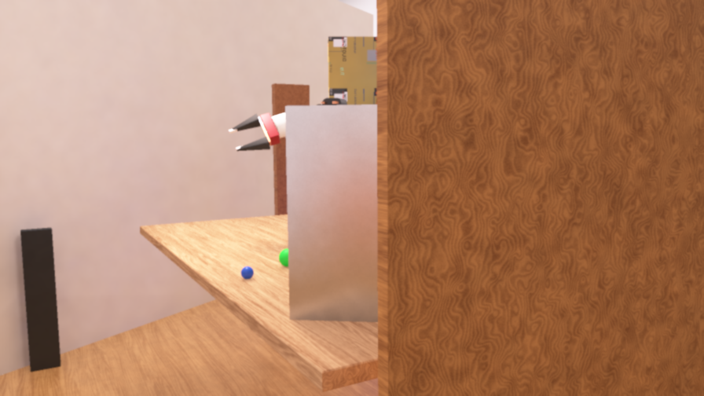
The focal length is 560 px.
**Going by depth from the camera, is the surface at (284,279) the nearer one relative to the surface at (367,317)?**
no

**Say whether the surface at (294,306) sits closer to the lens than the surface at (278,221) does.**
yes

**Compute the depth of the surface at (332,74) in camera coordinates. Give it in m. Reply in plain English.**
The photo places the surface at (332,74) at a depth of 1.147 m.

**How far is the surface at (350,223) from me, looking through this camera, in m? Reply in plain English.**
The range from the camera to the surface at (350,223) is 0.961 m.

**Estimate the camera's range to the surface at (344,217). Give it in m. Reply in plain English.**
Seen from the camera, the surface at (344,217) lies at a depth of 0.961 m.

